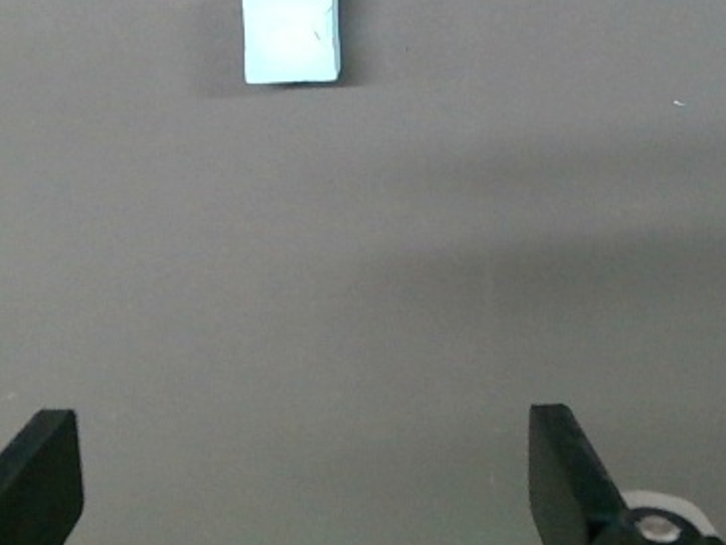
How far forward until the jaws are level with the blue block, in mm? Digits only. 329
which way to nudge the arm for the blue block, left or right left
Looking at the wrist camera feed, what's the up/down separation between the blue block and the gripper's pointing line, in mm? up: 118
